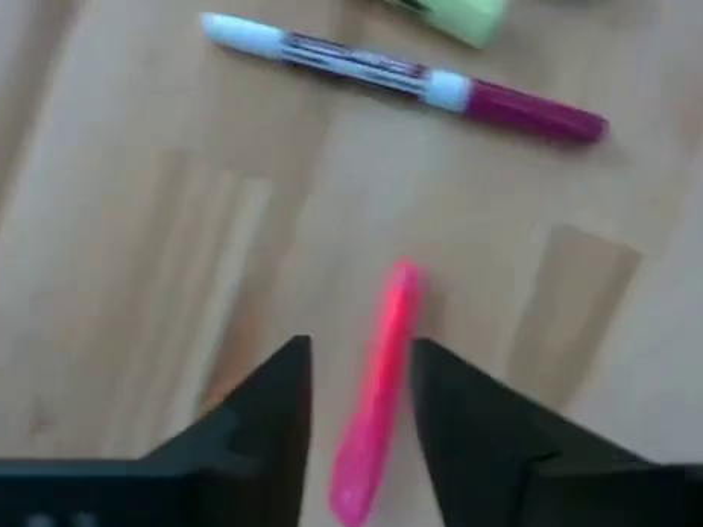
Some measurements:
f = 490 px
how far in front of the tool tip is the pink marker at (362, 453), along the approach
approx. 33 mm
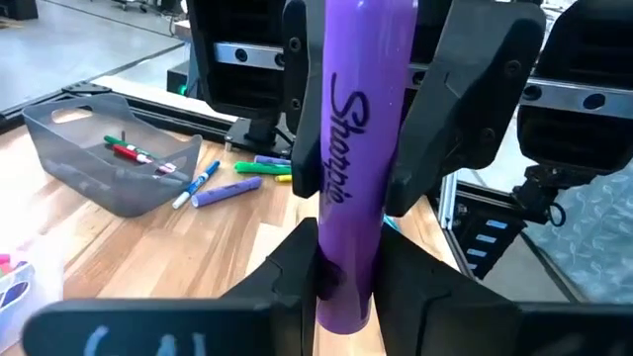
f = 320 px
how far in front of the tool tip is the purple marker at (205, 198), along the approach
approx. 329 mm
